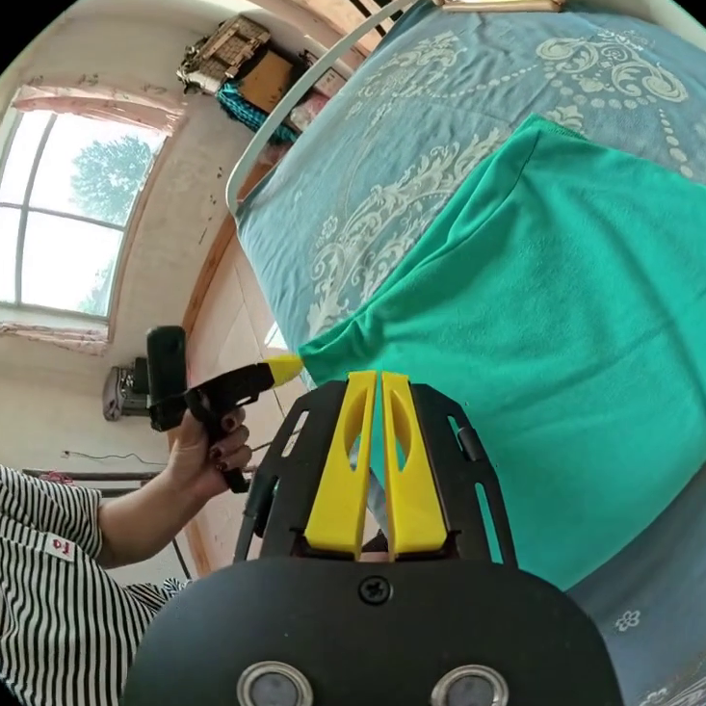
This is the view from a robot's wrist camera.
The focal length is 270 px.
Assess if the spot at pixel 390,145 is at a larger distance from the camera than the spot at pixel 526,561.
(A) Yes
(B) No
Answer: (A) Yes
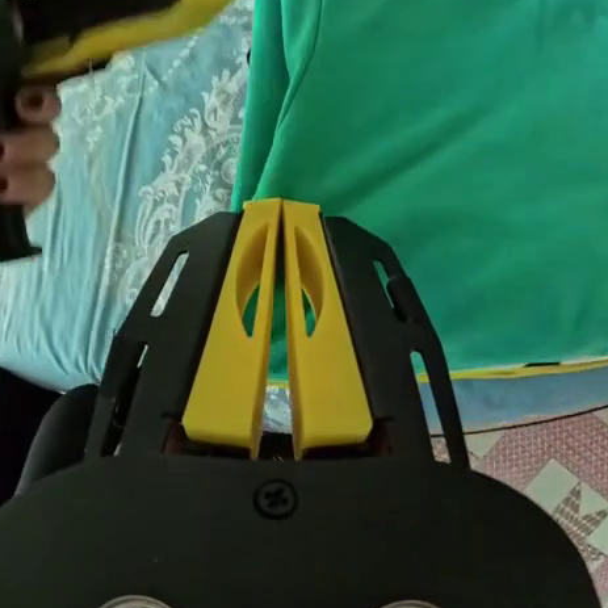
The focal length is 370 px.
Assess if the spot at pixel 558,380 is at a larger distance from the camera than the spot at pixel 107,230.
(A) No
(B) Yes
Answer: (A) No
